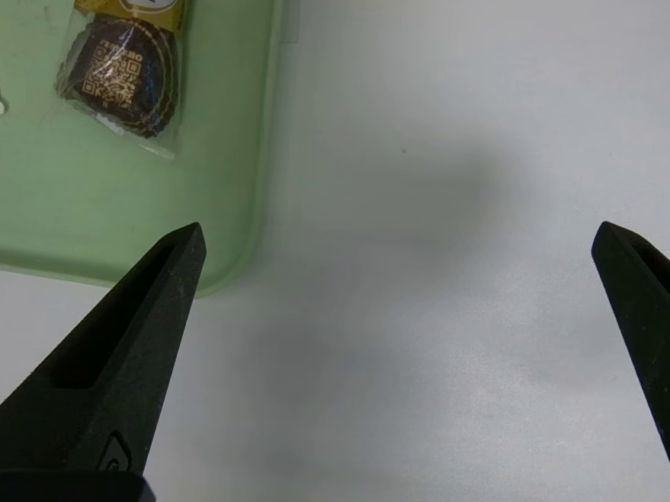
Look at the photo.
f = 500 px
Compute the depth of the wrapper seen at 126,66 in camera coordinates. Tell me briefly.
Maybe 0.186 m.

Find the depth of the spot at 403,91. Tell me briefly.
Close to 0.204 m.

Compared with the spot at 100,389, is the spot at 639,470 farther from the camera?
Yep

